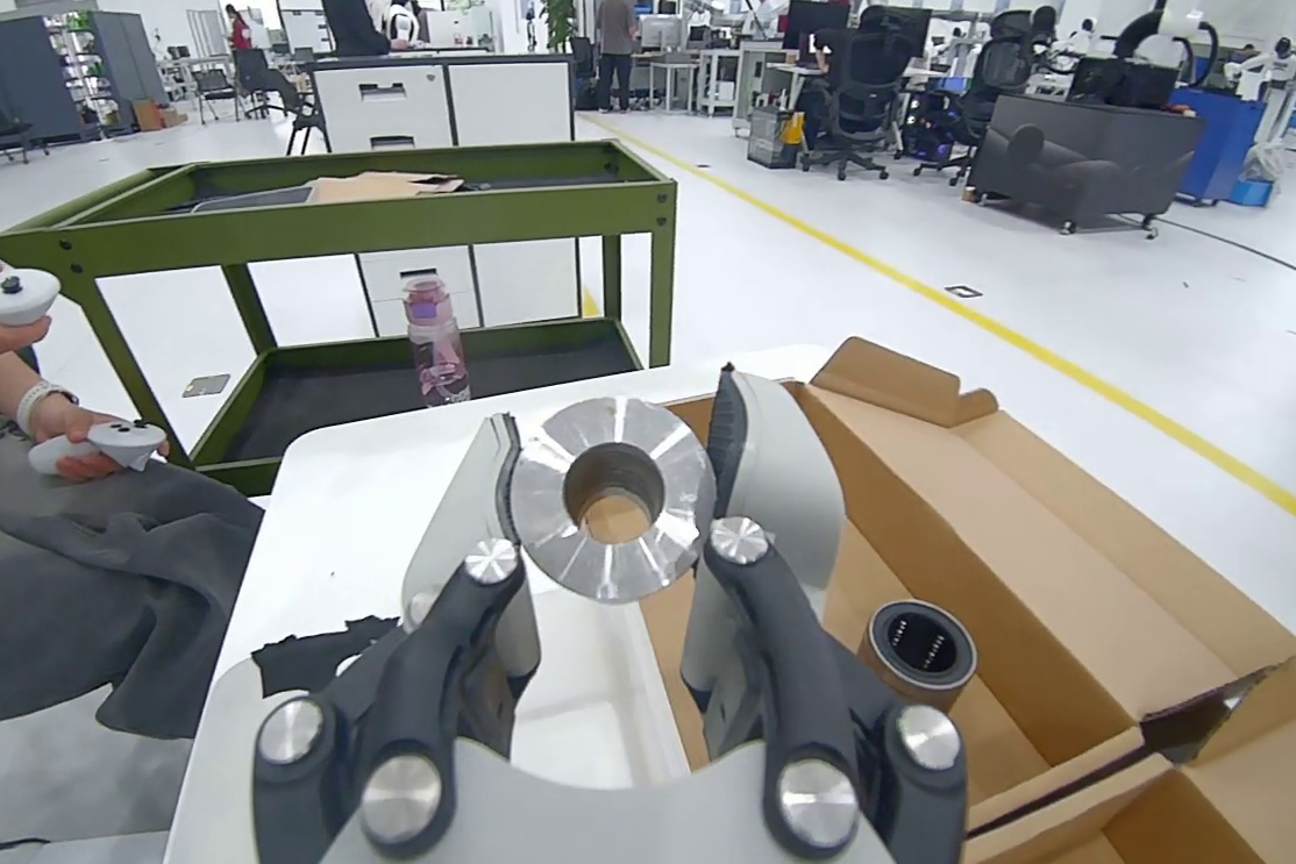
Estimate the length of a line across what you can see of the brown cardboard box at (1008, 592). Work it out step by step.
Physical span ≈ 32.6 cm
Opposite edges: (818, 375), (1147, 750)
Span in pixels = √((1147 − 818)² + (750 − 375)²) = 499 px
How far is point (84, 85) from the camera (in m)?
4.998
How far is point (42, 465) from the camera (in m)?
0.540
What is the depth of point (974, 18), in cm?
451.0
